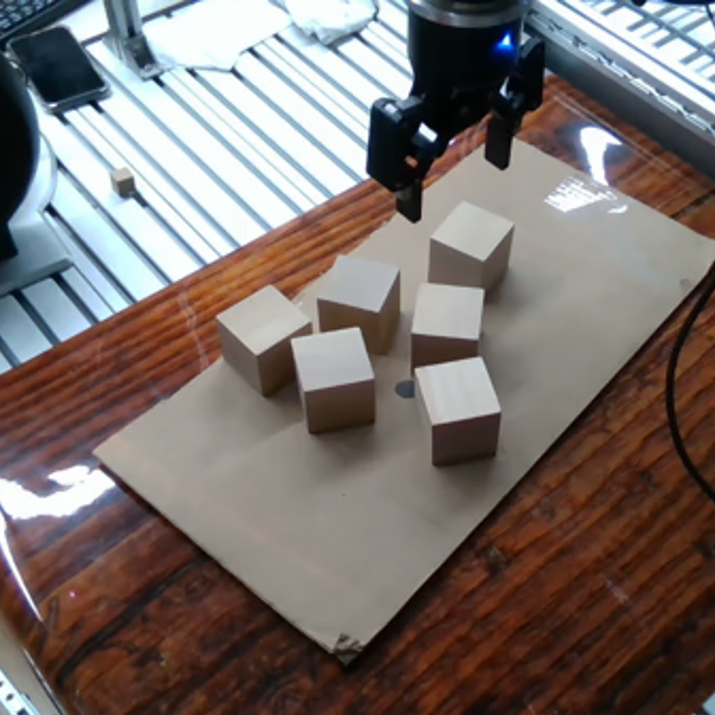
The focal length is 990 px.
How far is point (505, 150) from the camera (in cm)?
74.4
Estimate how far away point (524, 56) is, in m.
0.696
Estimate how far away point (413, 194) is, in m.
0.701
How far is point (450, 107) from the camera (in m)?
0.662
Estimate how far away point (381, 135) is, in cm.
65.4
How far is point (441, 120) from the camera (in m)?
0.666
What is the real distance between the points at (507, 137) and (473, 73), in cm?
11.4
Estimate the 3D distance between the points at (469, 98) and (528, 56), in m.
0.059
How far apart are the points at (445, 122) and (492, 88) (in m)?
0.040
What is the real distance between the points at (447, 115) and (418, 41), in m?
0.056
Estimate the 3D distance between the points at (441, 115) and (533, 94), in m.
0.092
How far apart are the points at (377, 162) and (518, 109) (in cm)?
12.4
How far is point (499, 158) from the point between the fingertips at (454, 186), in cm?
4.3
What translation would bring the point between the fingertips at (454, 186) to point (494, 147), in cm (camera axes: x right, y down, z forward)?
3.1, -3.1, 0.8
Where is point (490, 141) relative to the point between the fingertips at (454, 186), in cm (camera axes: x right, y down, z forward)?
2.8, -3.6, 0.8
